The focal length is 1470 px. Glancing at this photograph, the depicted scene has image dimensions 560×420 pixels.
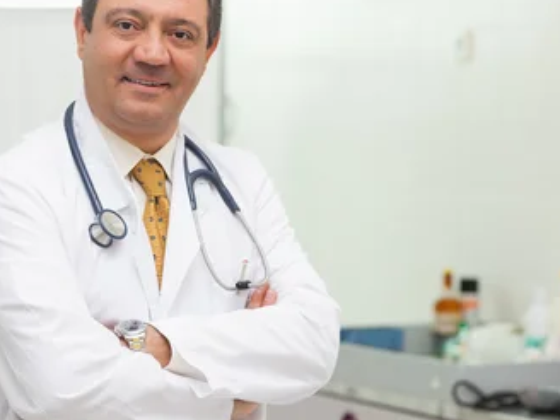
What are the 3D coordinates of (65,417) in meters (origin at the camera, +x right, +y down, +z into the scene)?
(-0.25, 0.24, 1.74)

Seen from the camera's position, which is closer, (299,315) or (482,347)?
(299,315)

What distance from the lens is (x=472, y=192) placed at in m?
3.97

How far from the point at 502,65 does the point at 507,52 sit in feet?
0.13

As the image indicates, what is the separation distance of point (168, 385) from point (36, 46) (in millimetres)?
1695

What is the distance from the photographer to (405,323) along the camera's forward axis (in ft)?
13.1

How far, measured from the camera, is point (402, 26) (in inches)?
166

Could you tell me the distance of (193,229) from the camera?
6.33 feet

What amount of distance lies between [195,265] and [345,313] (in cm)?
263

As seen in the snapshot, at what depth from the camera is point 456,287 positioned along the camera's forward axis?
397 cm

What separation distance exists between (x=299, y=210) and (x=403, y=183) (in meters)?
0.57

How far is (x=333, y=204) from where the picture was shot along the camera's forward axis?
457cm

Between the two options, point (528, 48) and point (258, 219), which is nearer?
point (258, 219)

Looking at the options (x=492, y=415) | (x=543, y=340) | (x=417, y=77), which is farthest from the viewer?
(x=417, y=77)

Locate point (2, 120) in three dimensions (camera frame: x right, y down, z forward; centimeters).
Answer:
(-63, -20, 331)

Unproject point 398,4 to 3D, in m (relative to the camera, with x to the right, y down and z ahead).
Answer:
(0.34, -0.59, 4.22)

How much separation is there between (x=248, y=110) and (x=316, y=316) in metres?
2.92

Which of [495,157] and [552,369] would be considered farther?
[495,157]

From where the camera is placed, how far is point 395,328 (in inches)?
149

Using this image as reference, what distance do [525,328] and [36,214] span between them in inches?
80.8

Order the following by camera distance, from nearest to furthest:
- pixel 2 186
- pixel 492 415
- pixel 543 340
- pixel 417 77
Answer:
1. pixel 2 186
2. pixel 492 415
3. pixel 543 340
4. pixel 417 77

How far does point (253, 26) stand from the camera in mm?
4836

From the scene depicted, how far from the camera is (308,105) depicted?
4.64 m
